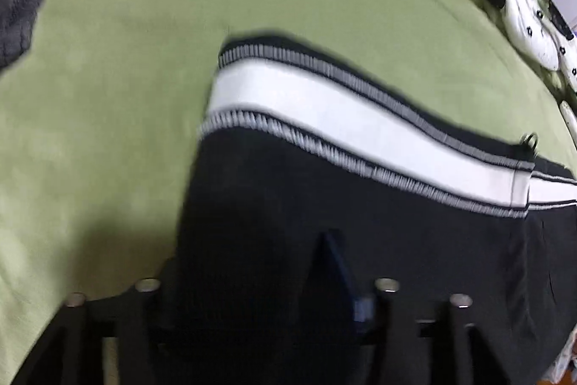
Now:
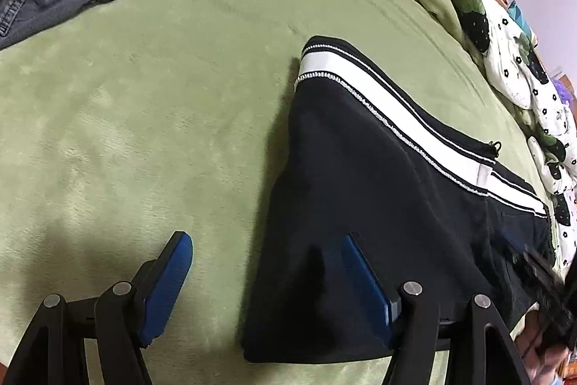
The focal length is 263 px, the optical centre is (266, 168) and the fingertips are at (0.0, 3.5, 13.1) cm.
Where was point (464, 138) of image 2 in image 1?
[492, 143]
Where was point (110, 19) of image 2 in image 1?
[8, 89]
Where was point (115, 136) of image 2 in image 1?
[15, 249]
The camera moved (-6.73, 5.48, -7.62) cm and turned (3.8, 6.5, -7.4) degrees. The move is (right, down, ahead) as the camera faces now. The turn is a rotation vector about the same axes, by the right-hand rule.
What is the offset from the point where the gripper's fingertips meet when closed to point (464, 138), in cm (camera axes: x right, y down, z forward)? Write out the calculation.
Match in image 1: (492, 143)
Lens distortion: too large to triangulate
Depth: about 24.2 cm
Right of the camera: about 23.2 cm
Down from the camera: about -3.5 cm
Offset = (right, down, depth) - fingertips = (23.2, -3.5, 24.2) - (0.0, 3.5, 13.1) = (23.2, -7.0, 11.1) cm
Between the fingers? no
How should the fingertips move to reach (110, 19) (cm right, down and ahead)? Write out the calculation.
Match in image 1: (8, 89)
Lens distortion: too large to triangulate
Depth: about 18.5 cm
Right of the camera: about -14.7 cm
Down from the camera: about -14.0 cm
Offset = (right, down, depth) - fingertips = (-14.7, -14.0, 18.5) - (0.0, 3.5, 13.1) = (-14.7, -17.5, 5.4) cm
Between the fingers? no
